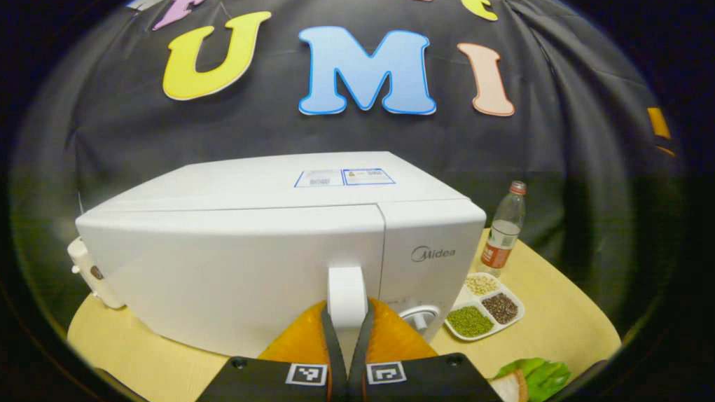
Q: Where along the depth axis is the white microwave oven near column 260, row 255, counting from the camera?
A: 12.5 cm
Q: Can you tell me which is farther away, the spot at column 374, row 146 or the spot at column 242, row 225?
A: The spot at column 374, row 146
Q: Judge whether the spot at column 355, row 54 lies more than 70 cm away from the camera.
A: No
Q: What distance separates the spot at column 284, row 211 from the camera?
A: 13.8 cm
